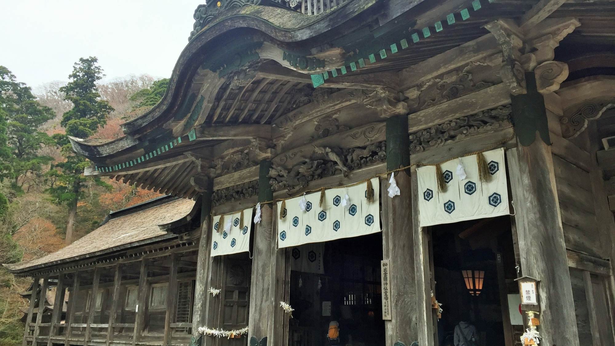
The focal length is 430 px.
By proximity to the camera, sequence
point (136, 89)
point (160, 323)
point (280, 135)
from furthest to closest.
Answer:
point (136, 89), point (160, 323), point (280, 135)

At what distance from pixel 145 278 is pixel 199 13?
29.2 feet

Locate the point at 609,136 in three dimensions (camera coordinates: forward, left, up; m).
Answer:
(5.87, -4.11, 0.49)

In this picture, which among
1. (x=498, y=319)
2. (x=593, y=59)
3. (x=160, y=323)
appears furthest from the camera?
(x=160, y=323)

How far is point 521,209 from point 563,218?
2.36ft

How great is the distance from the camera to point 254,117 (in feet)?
25.4

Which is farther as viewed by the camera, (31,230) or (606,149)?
(31,230)

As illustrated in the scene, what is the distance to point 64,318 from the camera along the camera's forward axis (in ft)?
69.3

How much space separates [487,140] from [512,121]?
346mm

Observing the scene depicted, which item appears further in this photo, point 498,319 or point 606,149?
point 498,319

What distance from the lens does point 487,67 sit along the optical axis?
5.36 m

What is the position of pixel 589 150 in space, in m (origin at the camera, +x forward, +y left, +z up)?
(5.91, -3.87, 0.31)

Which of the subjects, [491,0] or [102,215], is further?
[102,215]

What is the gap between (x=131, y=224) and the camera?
710 inches

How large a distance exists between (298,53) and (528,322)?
3.77 meters

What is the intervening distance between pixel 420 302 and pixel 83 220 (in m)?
32.5

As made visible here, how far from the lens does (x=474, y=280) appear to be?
9039mm

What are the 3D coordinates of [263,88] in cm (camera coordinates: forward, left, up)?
(700, 71, 138)

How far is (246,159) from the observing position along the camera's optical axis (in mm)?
8562

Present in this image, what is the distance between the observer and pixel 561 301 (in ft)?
14.1

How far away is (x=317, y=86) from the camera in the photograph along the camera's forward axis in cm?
509

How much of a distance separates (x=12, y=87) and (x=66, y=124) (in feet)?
23.3

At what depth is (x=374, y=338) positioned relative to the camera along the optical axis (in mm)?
11930
